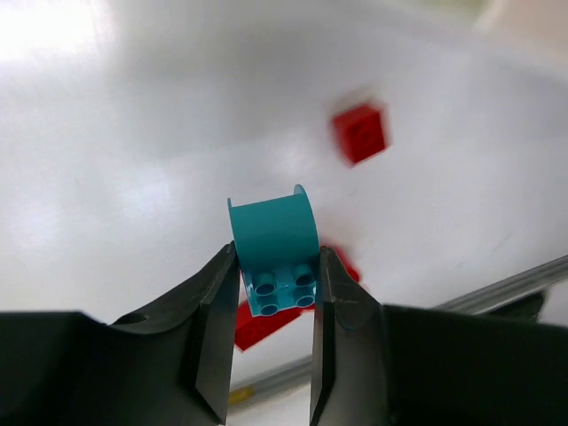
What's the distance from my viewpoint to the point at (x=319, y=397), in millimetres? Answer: 30 mm.
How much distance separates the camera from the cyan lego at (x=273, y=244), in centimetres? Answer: 13.0 cm.
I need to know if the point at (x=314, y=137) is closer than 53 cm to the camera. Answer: Yes.
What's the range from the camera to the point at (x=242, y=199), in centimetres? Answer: 25.5 cm.
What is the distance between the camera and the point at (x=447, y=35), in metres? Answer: 0.242 m.
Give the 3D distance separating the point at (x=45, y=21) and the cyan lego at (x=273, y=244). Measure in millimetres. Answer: 158 mm.
